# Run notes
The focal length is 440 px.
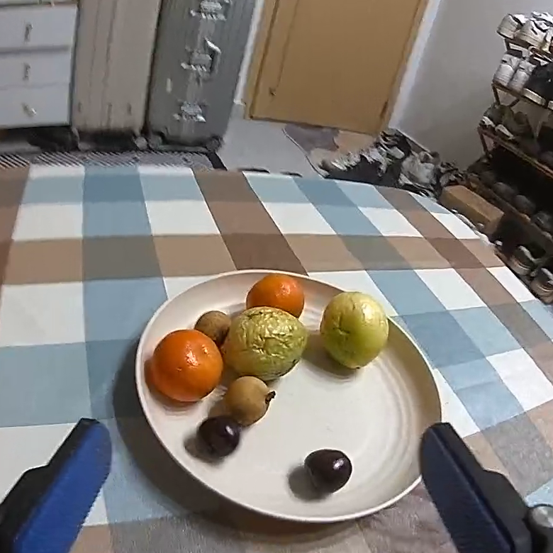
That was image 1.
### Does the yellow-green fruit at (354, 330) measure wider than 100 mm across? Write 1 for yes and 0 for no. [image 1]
0

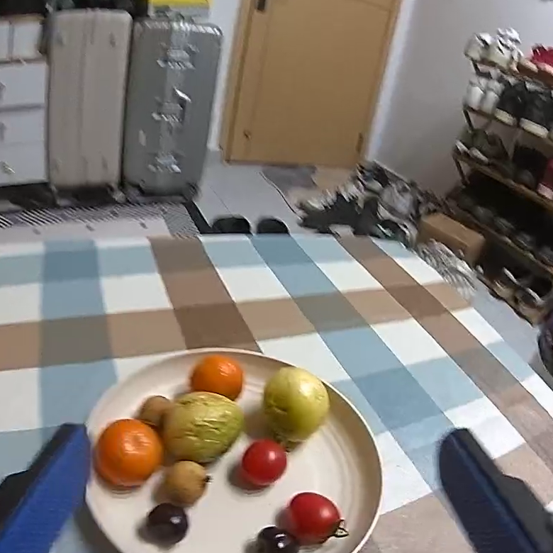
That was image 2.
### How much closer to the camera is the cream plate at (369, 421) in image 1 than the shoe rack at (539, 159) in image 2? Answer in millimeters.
1099 mm

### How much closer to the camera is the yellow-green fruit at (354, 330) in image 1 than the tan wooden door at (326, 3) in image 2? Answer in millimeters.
1638 mm

